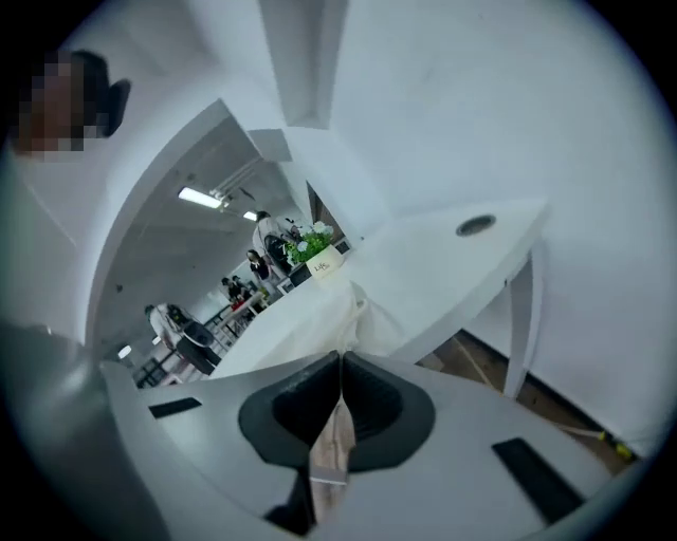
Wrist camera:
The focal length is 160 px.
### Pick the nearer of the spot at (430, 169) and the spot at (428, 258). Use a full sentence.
Weighing the spot at (430, 169) against the spot at (428, 258) for camera distance, the nearer is the spot at (428, 258).

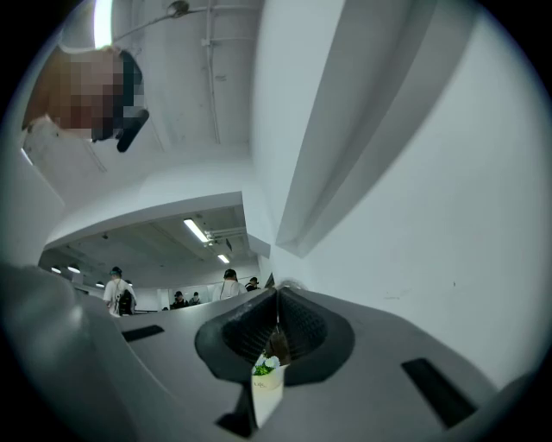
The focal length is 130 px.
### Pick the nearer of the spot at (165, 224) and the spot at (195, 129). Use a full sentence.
Weighing the spot at (165, 224) against the spot at (195, 129) for camera distance, the nearer is the spot at (195, 129).

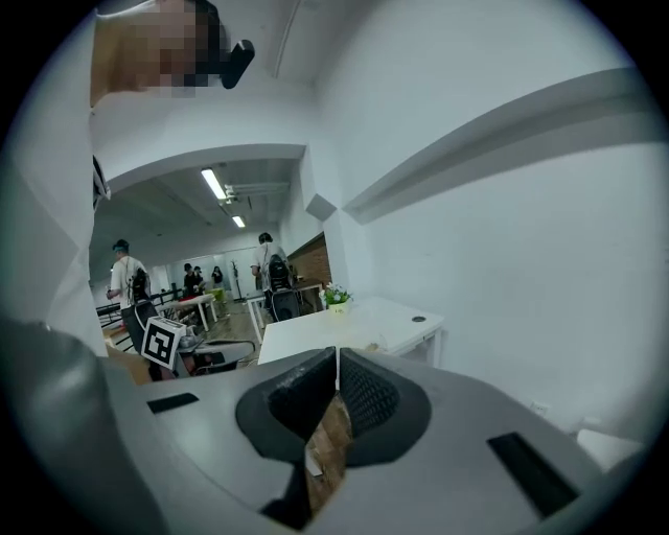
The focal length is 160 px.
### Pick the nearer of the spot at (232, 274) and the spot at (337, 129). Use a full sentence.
Weighing the spot at (232, 274) against the spot at (337, 129) for camera distance, the nearer is the spot at (337, 129).

